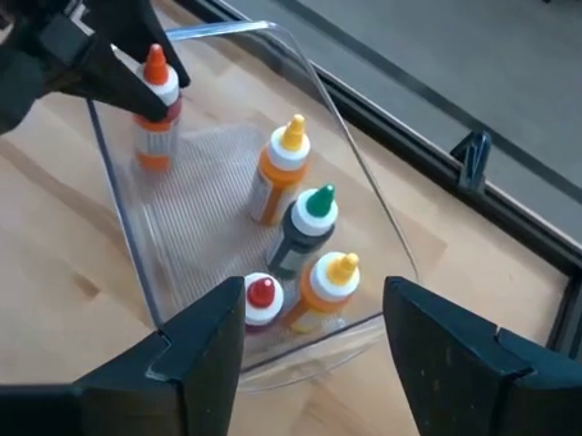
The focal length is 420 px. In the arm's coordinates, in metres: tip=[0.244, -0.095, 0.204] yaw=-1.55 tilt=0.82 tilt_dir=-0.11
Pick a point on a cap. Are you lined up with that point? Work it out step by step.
Cap: at (342, 267)
Spot straight below the gripper: (258, 382)
Offset right in the picture: about 0.037 m
Offset up in the picture: about 0.052 m
Picture right, in the arm's axes = (cos(yaw), sin(yaw)) = (cos(-1.55), sin(-1.55)) = (0.021, -1.000)
Picture up, in the arm's axes = (-sin(yaw), cos(yaw)) = (1.000, 0.021)
Move = offset right * picture right + offset up * picture up = 0.037 * (0.021, -1.000) + 0.052 * (1.000, 0.021) = (0.053, -0.036) m
Target = tip + move = (0.244, -0.095) + (0.053, -0.036) = (0.297, -0.131) m
Distance to move = sqrt(0.053^2 + (-0.036)^2) = 0.064 m
Lined up (within 0.02 m)? 0.064 >= 0.02, so no
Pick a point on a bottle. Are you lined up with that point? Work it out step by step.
Bottle: at (282, 160)
Spot straight below the gripper: (258, 382)
Offset right in the picture: about 0.004 m
Offset up in the picture: about 0.132 m
Picture right, in the arm's axes = (cos(yaw), sin(yaw)) = (cos(-1.55), sin(-1.55)) = (0.021, -1.000)
Picture up, in the arm's axes = (-sin(yaw), cos(yaw)) = (1.000, 0.021)
Move = offset right * picture right + offset up * picture up = 0.004 * (0.021, -1.000) + 0.132 * (1.000, 0.021) = (0.132, -0.001) m
Target = tip + move = (0.244, -0.095) + (0.132, -0.001) = (0.376, -0.096) m
Distance to move = sqrt(0.132^2 + (-0.001)^2) = 0.132 m
Lined up (within 0.02 m)? 0.132 >= 0.02, so no
